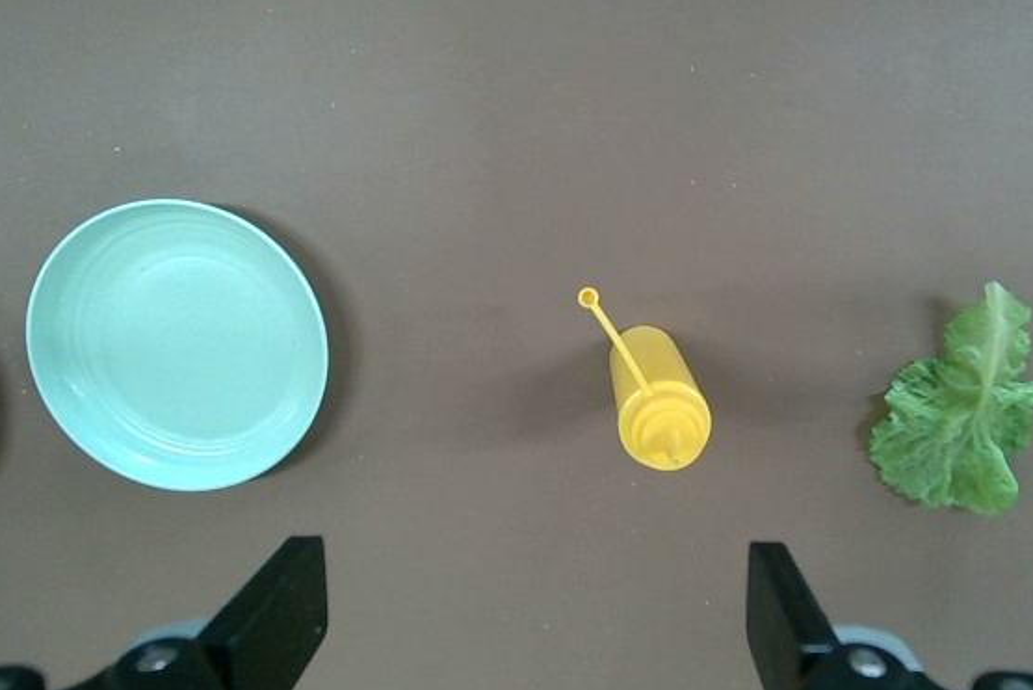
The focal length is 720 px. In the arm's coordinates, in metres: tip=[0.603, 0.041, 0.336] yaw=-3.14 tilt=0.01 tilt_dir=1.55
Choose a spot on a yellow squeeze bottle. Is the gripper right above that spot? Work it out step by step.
Yellow squeeze bottle: pixel (664, 411)
Going straight down, the gripper lands at: (571, 318)
Offset right in the image ≈ 0.048 m
Offset up in the image ≈ -0.023 m
Image right, in the arm's axes = (cos(yaw), sin(yaw)) = (cos(-3.14), sin(-3.14)) = (-1.000, -0.002)
Image up, in the arm's axes = (-sin(yaw), cos(yaw)) = (0.002, -1.000)
Move = offset right × image right + offset up × image up = 0.048 × (-1.000, -0.002) + (-0.023) × (0.002, -1.000) = (-0.048, 0.023) m
New position = tip + move = (0.603, 0.041) + (-0.048, 0.023) = (0.555, 0.064) m
Length of the move = √((-0.048)² + 0.023²) = 0.053 m
Lined up (within 0.02 m)? 0.053 ≥ 0.02, so no
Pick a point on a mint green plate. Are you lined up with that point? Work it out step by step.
Mint green plate: pixel (175, 333)
Going straight down, the gripper lands at: (571, 318)
Offset right in the image ≈ -0.274 m
Offset up in the image ≈ -0.007 m
Image right, in the arm's axes = (cos(yaw), sin(yaw)) = (cos(-3.14), sin(-3.14)) = (-1.000, -0.002)
Image up, in the arm's axes = (-sin(yaw), cos(yaw)) = (0.002, -1.000)
Move = offset right × image right + offset up × image up = -0.274 × (-1.000, -0.002) + (-0.007) × (0.002, -1.000) = (0.274, 0.008) m
New position = tip + move = (0.603, 0.041) + (0.274, 0.008) = (0.877, 0.049) m
Length of the move = √(0.274² + 0.008²) = 0.274 m
Lined up (within 0.02 m)? 0.274 ≥ 0.02, so no
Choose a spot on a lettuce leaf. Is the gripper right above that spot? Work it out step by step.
Lettuce leaf: pixel (948, 436)
Going straight down, the gripper lands at: (571, 318)
Offset right in the image ≈ 0.260 m
Offset up in the image ≈ -0.083 m
Image right, in the arm's axes = (cos(yaw), sin(yaw)) = (cos(-3.14), sin(-3.14)) = (-1.000, -0.002)
Image up, in the arm's axes = (-sin(yaw), cos(yaw)) = (0.002, -1.000)
Move = offset right × image right + offset up × image up = 0.260 × (-1.000, -0.002) + (-0.083) × (0.002, -1.000) = (-0.260, 0.082) m
New position = tip + move = (0.603, 0.041) + (-0.260, 0.082) = (0.343, 0.123) m
Length of the move = √((-0.260)² + 0.082²) = 0.273 m
Lined up (within 0.02 m)? 0.273 ≥ 0.02, so no
